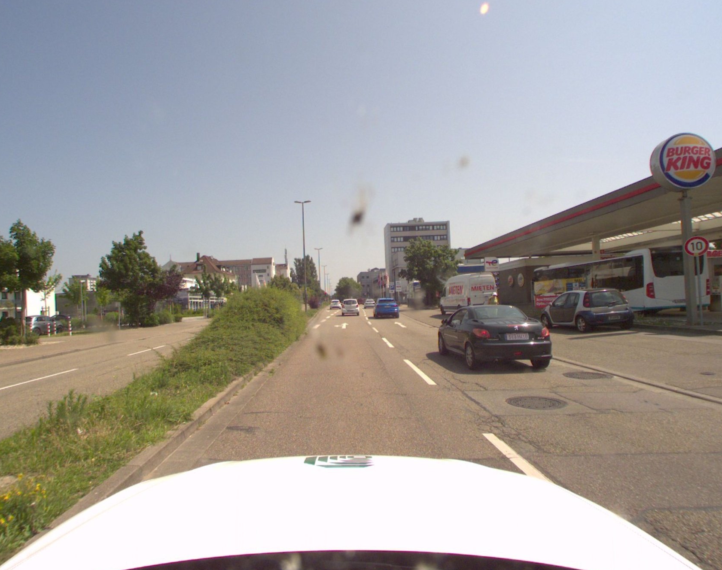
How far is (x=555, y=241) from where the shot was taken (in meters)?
33.1

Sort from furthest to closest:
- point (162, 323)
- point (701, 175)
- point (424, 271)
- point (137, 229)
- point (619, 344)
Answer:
point (424, 271), point (162, 323), point (137, 229), point (701, 175), point (619, 344)

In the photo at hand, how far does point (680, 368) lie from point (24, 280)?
2356cm

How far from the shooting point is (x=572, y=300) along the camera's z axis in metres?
15.8

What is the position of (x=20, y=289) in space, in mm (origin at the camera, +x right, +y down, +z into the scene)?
(-15718, 187, 18107)

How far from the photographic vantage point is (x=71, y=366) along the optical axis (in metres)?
11.3

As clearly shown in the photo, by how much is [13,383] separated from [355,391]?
8.32 m

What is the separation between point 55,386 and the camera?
26.9 ft

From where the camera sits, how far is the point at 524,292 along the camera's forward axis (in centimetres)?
4212

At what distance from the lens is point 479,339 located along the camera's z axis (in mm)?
8305

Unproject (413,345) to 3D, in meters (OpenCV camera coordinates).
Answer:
(1.65, 1.94, 13.55)

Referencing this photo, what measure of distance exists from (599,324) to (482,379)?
9404 mm

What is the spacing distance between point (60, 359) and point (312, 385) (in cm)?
1120

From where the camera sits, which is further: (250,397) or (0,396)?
(0,396)

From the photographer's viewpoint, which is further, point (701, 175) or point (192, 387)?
point (701, 175)

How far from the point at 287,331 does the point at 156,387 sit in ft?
22.1

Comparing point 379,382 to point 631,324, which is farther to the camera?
point 631,324

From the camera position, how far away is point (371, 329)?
2062 centimetres

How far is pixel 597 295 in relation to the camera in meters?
15.7

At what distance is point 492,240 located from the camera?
3505 centimetres

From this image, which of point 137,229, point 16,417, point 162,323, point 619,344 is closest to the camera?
point 16,417

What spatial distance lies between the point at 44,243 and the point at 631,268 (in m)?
27.4

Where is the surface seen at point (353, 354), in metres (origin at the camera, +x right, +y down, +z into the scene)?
(-0.25, 1.90, 11.38)
